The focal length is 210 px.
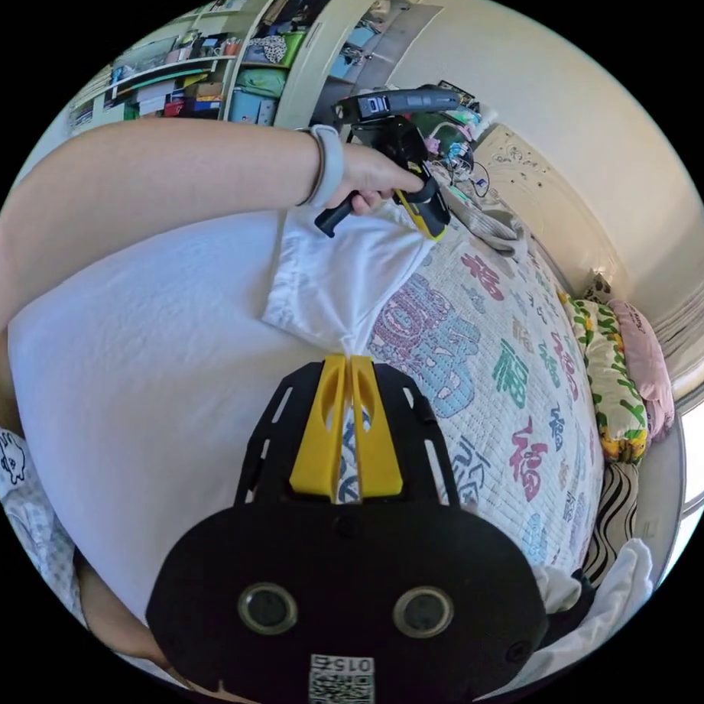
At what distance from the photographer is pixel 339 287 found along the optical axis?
0.792ft

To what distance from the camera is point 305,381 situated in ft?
0.314

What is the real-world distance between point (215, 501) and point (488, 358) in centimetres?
38.7

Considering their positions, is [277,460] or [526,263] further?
[526,263]

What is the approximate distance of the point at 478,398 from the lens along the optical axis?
0.258m

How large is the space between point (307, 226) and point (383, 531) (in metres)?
0.331

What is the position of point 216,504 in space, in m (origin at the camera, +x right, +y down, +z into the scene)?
(-0.108, 0.120, 0.122)

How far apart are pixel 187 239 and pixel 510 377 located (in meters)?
0.525

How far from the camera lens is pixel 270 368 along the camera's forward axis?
18.5cm

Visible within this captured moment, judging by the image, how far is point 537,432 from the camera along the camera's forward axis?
28.8 centimetres

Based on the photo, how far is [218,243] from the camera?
0.717 ft

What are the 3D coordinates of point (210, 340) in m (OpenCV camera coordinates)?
(-0.131, -0.012, 0.173)

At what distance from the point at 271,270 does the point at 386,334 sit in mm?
151

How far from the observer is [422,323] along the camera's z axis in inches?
10.79

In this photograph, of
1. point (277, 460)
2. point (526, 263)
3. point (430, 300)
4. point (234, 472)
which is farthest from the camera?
point (526, 263)

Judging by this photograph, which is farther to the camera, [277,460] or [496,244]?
[496,244]

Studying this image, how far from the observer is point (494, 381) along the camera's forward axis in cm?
28.7

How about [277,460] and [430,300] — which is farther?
[430,300]

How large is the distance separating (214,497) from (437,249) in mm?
523

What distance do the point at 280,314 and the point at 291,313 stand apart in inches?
0.43

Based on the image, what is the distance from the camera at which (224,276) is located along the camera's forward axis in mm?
204

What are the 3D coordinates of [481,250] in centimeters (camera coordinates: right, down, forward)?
(38.3, -30.5, 53.2)

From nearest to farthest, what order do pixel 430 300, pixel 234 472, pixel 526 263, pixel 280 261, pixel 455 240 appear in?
pixel 234 472
pixel 280 261
pixel 430 300
pixel 455 240
pixel 526 263
